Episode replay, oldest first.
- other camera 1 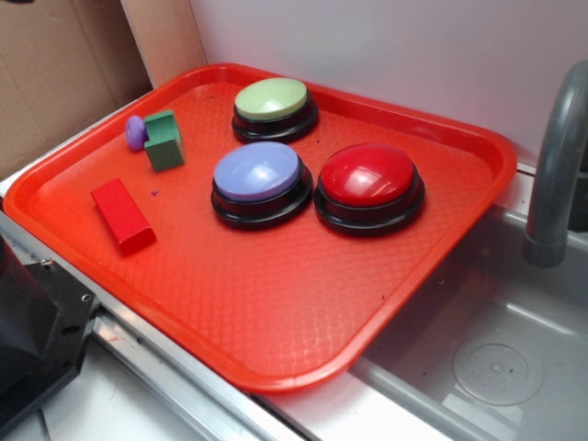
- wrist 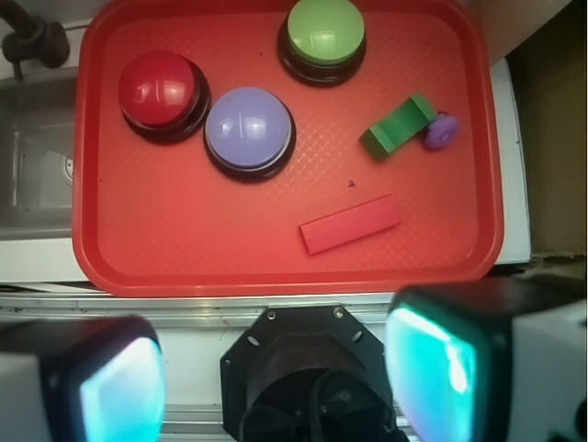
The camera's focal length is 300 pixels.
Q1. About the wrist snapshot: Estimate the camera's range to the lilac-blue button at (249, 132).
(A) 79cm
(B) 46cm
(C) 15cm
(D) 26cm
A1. D

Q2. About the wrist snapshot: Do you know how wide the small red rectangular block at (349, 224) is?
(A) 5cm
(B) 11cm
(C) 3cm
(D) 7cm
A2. C

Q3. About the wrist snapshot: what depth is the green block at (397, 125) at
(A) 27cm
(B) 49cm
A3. A

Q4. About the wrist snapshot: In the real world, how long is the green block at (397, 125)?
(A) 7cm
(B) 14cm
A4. A

